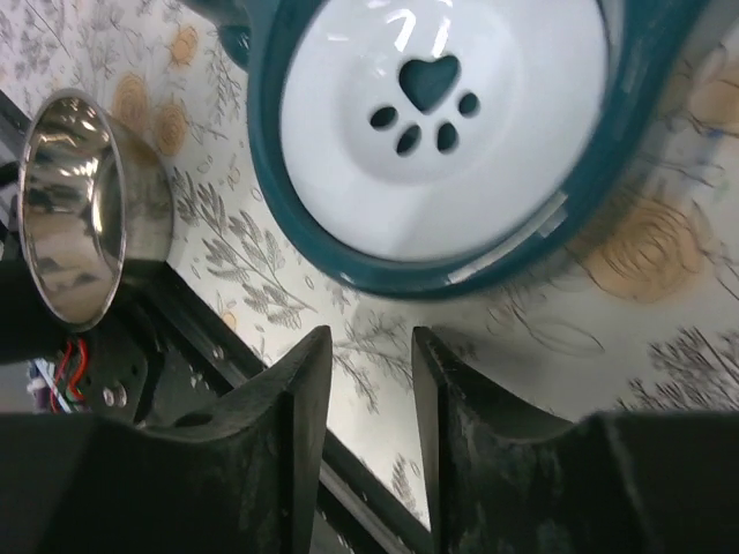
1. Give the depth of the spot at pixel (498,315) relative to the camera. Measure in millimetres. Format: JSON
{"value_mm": 138}
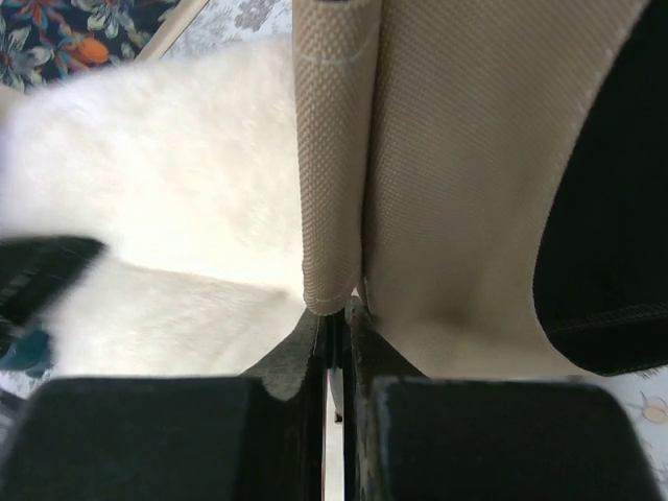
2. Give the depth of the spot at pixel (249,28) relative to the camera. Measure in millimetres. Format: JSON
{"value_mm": 457}
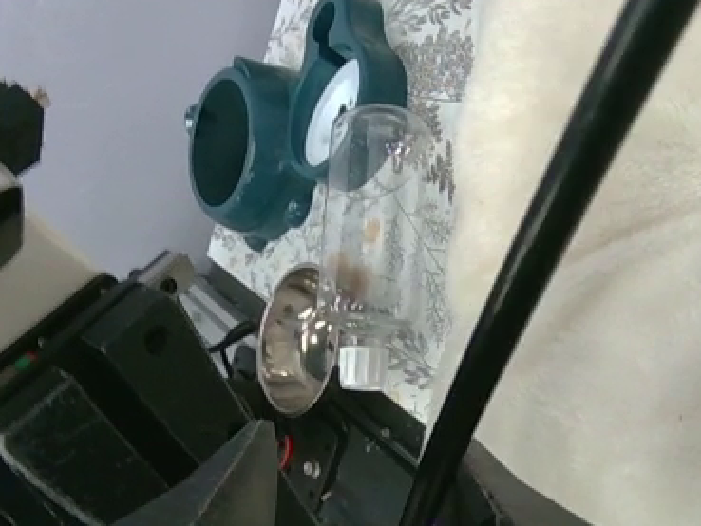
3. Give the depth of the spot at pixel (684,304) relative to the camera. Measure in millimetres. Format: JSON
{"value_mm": 246}
